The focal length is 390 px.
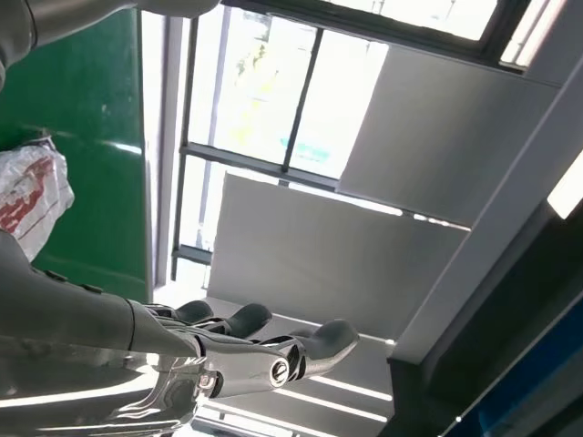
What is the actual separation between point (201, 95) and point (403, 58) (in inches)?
58.08

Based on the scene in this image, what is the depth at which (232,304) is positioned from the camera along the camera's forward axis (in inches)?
148.82

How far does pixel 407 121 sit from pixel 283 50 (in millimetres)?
1009

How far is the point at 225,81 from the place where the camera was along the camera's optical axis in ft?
9.70

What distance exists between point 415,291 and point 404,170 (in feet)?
3.84

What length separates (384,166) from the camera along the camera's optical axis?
301.2cm

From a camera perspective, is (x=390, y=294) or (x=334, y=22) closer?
(x=334, y=22)

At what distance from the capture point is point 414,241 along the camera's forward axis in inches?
130.20

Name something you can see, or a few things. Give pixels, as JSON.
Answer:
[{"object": "belt", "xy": [86, 109]}]

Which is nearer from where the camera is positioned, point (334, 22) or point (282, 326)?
point (334, 22)

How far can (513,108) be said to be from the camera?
2730mm

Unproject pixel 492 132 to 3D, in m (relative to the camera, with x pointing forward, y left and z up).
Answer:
(2.818, -1.363, 0.588)

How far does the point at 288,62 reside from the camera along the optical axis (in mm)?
2849

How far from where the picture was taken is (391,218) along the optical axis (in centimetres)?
321.8

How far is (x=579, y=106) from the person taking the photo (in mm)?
2607

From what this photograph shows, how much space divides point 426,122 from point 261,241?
160.0 centimetres

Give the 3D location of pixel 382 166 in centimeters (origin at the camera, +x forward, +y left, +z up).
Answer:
(301.4, -66.7, 39.1)
